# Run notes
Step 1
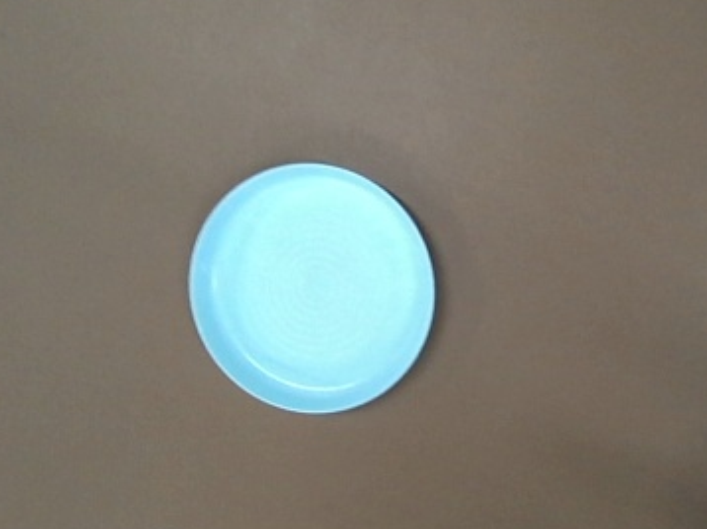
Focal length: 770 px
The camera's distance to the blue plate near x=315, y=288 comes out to 577 millimeters.
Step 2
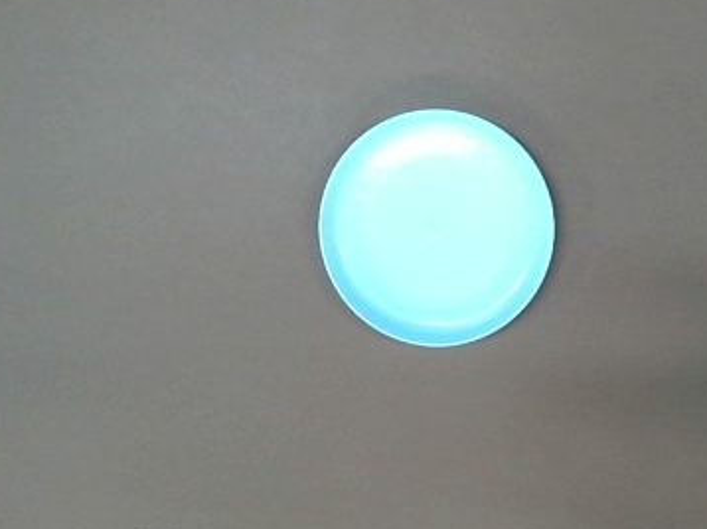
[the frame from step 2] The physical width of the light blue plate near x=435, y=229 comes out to 187 millimeters.
